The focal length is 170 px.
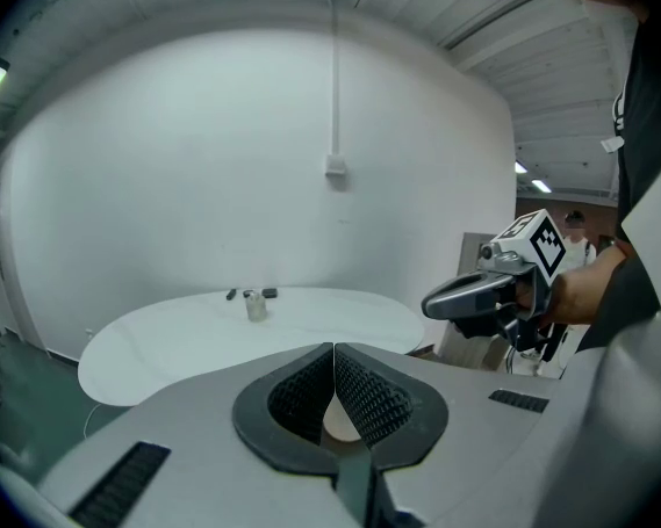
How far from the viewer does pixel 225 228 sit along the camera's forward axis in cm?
71.5

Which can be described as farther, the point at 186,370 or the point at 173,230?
the point at 173,230

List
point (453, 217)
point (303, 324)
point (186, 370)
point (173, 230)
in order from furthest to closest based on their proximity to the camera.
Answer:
point (453, 217) → point (173, 230) → point (303, 324) → point (186, 370)

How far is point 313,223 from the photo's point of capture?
32.24 inches

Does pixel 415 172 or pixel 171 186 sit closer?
pixel 171 186

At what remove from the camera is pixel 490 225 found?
1210 millimetres

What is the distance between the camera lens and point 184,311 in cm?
56.1

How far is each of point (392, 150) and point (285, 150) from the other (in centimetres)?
56.1

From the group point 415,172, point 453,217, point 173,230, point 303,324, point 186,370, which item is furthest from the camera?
point 453,217

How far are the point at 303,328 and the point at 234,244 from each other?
50.7 cm

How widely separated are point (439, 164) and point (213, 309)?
1.447 metres

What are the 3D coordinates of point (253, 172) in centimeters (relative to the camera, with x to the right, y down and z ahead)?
(-34.0, -40.7, 68.5)

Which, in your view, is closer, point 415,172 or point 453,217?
point 415,172

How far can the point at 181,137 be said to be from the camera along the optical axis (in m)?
0.540

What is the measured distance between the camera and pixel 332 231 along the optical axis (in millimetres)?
855

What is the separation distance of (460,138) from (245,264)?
160.1 centimetres

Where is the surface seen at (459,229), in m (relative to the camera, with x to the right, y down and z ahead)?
(0.935, -0.248, 1.097)

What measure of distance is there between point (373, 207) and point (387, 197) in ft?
0.330

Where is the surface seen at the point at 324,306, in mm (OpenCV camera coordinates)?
(-23, 173, 692)

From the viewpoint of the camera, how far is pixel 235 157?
64.2 centimetres

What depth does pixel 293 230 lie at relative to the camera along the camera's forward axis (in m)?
0.803

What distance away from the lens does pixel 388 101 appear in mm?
731

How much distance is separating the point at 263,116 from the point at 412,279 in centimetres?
122.8
